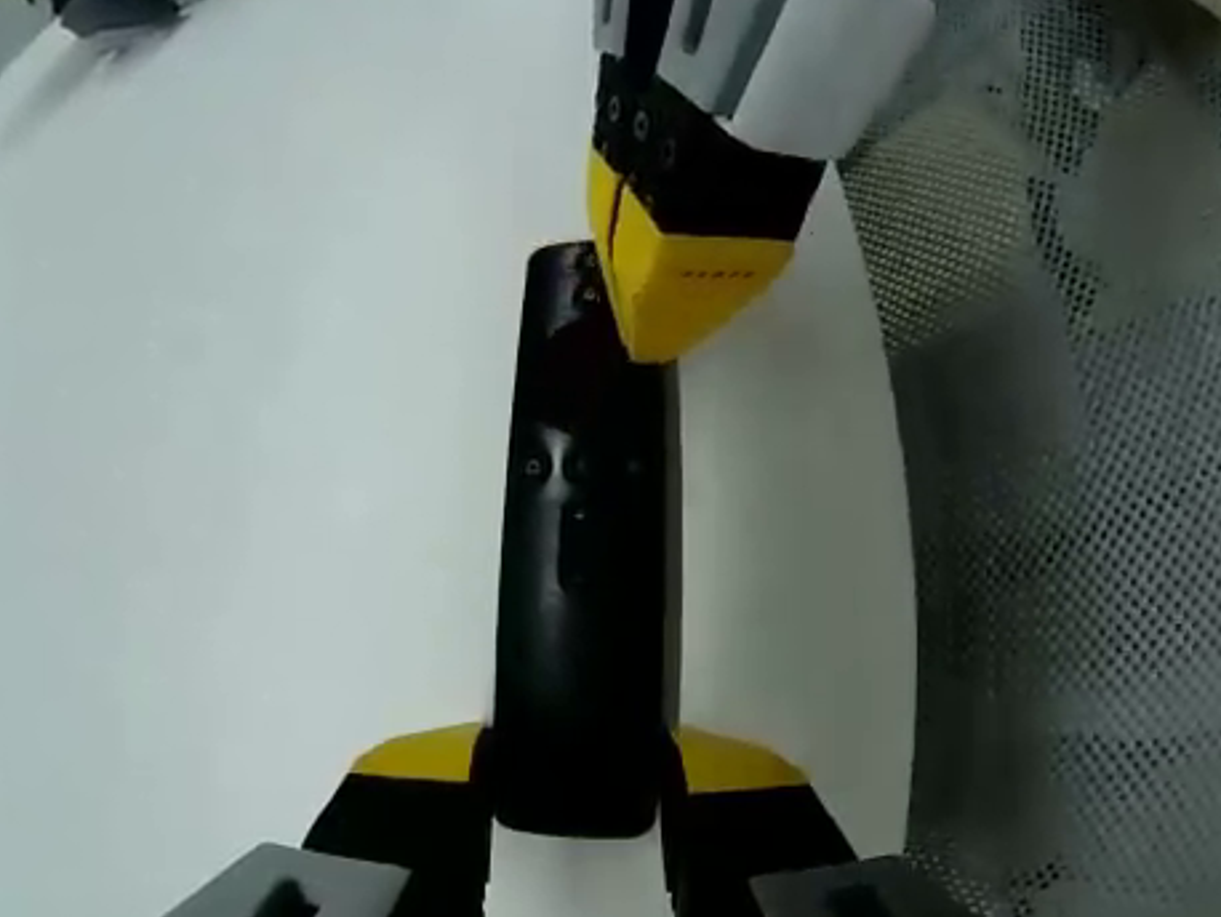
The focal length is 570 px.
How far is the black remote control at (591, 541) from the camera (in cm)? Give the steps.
Actual size: about 4.1 cm
Opposite edges: (505, 533), (678, 550)
Size in the image = sqrt((678 - 505)^2 + (550 - 533)^2) = 174 px
Distance from the camera = focal length * actual size / size in the image = 570 * 4.1 / 174 = 13.4 cm
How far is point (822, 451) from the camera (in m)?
0.147
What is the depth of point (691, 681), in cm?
12.9
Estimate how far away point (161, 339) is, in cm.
16.3
